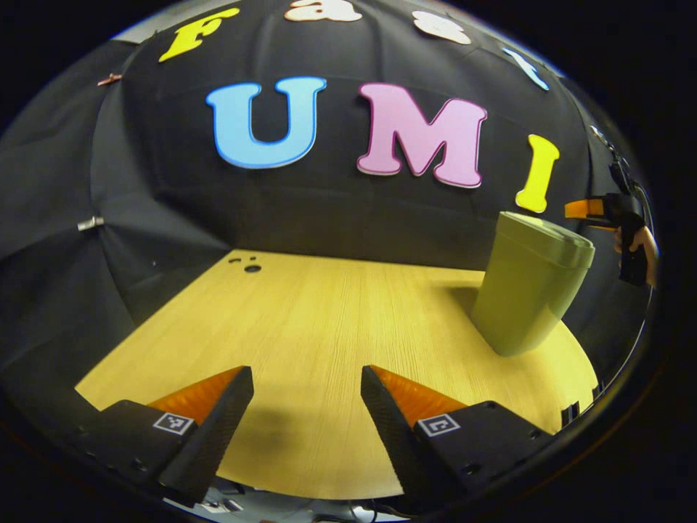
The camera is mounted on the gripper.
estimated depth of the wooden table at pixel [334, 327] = 0.455m.
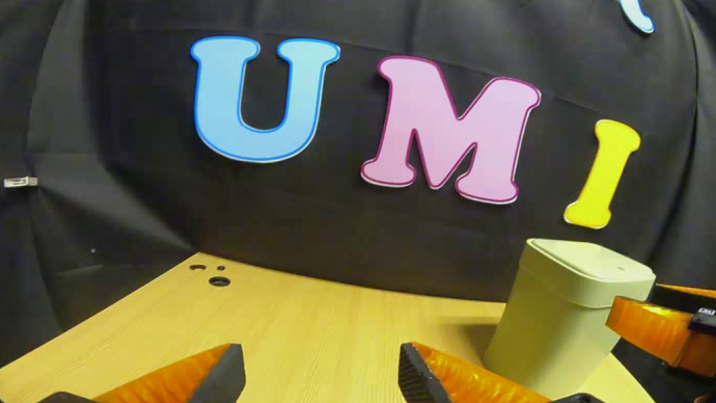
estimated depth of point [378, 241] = 0.753m.
